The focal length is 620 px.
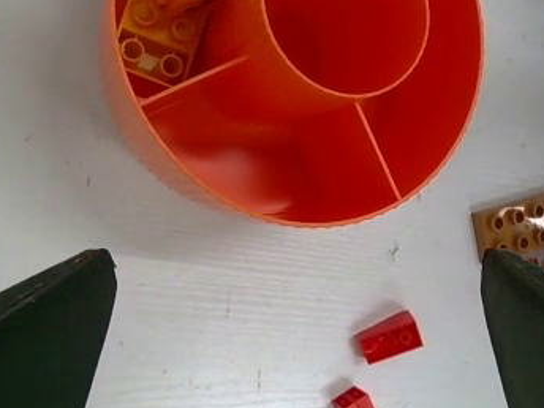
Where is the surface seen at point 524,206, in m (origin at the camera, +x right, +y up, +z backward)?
(0.153, -0.001, -0.364)

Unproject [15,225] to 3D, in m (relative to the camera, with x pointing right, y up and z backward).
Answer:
(-0.112, -0.009, -0.278)

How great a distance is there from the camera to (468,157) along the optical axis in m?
0.360

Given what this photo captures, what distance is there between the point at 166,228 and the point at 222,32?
108 mm

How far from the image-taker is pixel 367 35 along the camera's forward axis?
0.237 meters

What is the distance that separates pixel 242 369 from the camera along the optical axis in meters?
0.314

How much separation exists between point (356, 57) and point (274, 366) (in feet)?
0.537

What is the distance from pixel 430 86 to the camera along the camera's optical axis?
0.900 feet

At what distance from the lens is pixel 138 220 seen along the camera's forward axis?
0.296 meters

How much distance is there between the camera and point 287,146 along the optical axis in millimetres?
297

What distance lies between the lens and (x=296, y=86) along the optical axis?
204mm

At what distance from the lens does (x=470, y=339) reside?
361 mm

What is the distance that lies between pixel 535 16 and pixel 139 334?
0.301 m

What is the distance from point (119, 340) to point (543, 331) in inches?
8.84

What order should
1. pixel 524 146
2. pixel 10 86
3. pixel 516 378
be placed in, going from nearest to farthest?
pixel 516 378 < pixel 10 86 < pixel 524 146

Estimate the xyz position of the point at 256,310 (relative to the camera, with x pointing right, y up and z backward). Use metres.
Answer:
(-0.007, -0.054, -0.316)

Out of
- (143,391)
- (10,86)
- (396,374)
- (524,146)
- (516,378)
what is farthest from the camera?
(524,146)

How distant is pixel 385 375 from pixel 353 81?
0.179 meters

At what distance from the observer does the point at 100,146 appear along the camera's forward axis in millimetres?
290

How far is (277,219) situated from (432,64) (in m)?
0.112

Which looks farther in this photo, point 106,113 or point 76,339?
point 106,113

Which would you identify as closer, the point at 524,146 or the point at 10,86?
the point at 10,86

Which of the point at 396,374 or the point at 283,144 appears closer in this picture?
the point at 283,144
